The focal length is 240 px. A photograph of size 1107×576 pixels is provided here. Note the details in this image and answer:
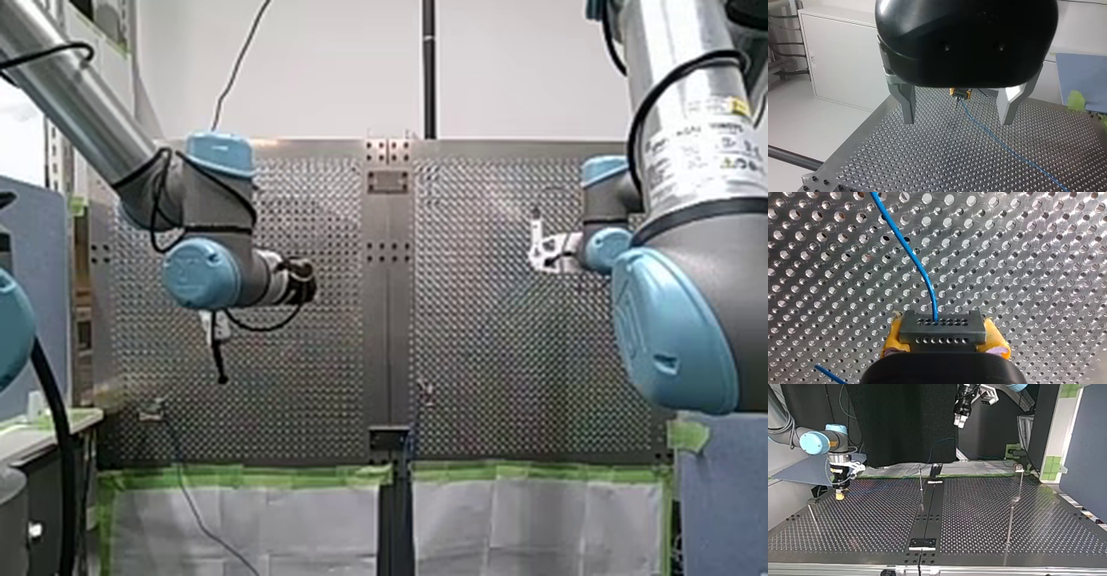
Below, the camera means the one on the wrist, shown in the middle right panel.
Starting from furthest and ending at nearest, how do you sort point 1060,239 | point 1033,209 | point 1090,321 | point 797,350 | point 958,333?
point 797,350 → point 1090,321 → point 1060,239 → point 1033,209 → point 958,333

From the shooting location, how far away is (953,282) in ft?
1.003

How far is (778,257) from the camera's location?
283 mm

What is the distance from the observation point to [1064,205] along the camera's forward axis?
26.0cm

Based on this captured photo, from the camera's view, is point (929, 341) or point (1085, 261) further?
point (1085, 261)

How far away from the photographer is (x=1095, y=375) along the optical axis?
0.371 m

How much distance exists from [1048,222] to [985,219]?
0.231ft

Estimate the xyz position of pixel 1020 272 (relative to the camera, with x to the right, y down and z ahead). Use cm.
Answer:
(10.3, -2.8, 30.3)

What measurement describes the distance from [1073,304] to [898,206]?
24.0cm

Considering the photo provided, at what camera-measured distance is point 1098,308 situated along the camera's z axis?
0.307 m

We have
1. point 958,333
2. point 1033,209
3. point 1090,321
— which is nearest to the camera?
point 958,333

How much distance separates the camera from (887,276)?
0.300 metres

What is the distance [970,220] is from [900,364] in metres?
0.218

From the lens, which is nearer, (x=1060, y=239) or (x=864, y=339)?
(x=1060, y=239)

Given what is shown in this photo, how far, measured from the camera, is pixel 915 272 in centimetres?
29.8

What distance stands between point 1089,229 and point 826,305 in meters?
0.332

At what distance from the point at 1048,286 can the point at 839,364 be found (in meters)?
0.317

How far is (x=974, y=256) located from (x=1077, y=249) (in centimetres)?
12.3

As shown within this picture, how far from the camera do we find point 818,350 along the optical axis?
34.5 cm

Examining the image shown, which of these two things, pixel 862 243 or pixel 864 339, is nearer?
pixel 862 243

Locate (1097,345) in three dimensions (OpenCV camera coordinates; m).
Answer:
(0.221, 0.070, 0.335)

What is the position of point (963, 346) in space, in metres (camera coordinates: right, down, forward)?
(0.012, 0.024, 0.114)

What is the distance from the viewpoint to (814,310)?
31.9 centimetres
